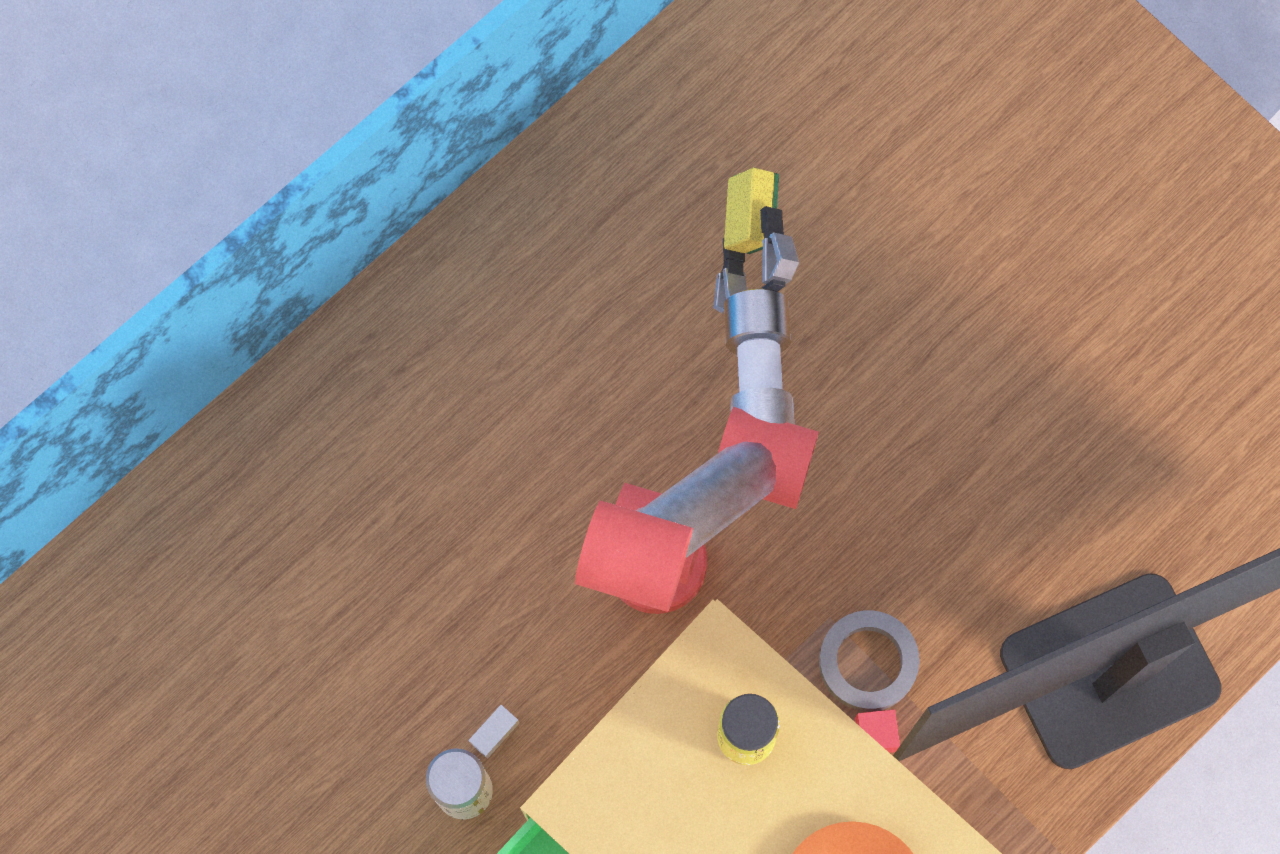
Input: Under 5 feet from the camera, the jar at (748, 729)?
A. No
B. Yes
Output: A
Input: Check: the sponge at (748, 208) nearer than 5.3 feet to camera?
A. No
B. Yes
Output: A
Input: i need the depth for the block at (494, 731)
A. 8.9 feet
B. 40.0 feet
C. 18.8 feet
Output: A
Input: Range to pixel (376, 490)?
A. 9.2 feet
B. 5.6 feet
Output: A
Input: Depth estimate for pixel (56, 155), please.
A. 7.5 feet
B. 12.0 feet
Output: B
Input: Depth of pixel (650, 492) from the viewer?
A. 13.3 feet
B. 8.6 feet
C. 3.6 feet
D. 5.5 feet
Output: B
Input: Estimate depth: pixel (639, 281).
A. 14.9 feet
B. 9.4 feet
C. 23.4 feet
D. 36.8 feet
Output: B
